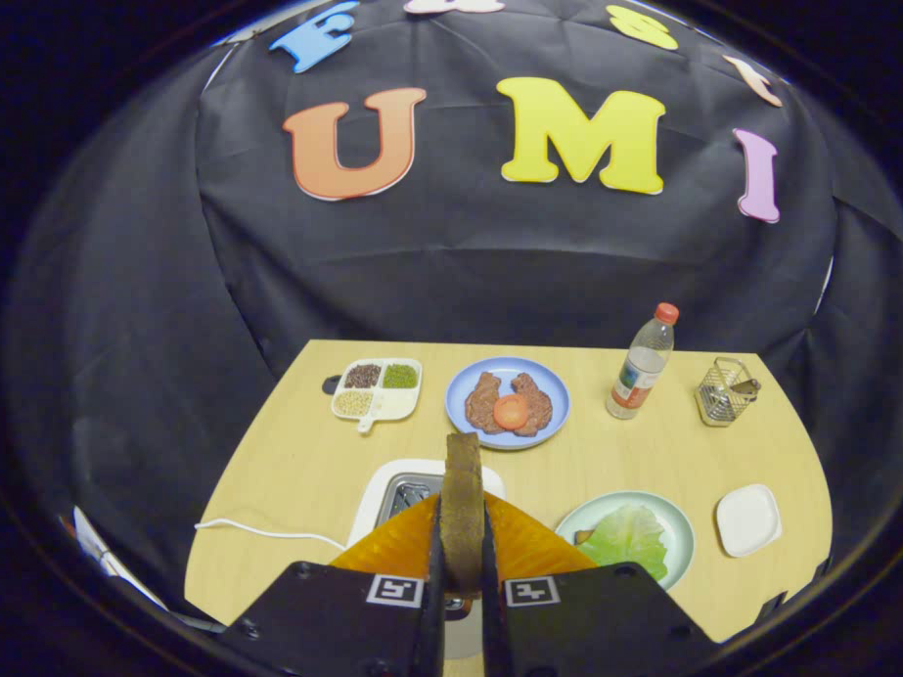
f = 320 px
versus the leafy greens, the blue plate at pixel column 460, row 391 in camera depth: farther
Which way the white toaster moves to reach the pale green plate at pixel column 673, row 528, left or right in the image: right.
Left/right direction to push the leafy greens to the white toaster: left.
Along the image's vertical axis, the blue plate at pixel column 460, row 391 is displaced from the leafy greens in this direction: up.
